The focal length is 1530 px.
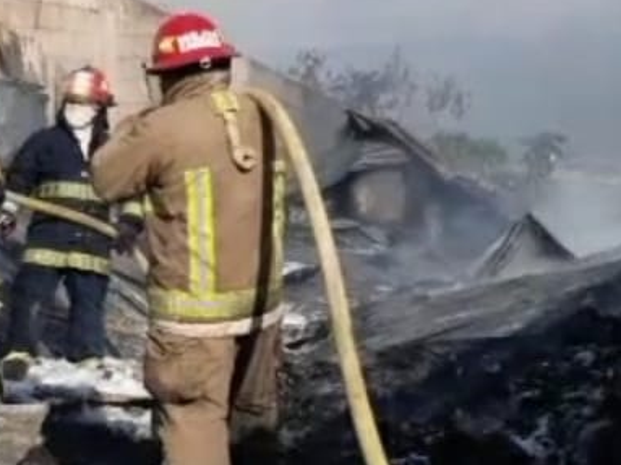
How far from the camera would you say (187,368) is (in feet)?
16.1

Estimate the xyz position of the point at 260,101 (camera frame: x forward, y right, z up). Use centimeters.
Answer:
(511, -17, 44)

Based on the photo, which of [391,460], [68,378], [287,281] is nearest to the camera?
[391,460]

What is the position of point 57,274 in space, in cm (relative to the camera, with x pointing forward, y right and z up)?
(768, -128, -21)

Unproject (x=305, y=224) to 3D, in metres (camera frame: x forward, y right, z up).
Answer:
(13.37, -0.05, 0.07)

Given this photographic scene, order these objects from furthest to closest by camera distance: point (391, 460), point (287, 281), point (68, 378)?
1. point (287, 281)
2. point (68, 378)
3. point (391, 460)

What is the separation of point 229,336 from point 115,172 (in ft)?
2.12

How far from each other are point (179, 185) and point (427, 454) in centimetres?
134

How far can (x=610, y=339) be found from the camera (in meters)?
6.58

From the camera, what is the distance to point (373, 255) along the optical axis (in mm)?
12503

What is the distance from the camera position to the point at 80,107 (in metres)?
7.86

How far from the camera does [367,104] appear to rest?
2024 cm

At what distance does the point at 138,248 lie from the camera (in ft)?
27.0

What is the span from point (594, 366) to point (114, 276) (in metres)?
4.60

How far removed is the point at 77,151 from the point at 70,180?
0.16 m

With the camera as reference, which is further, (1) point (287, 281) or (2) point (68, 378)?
(1) point (287, 281)

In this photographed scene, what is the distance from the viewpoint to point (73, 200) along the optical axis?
7612 mm

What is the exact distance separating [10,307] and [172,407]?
2.86 meters

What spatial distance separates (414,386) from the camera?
6.49 meters

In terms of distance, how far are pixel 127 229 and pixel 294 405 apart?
1.86m

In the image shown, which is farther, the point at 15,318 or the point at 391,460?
the point at 15,318

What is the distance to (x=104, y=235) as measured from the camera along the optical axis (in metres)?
7.65
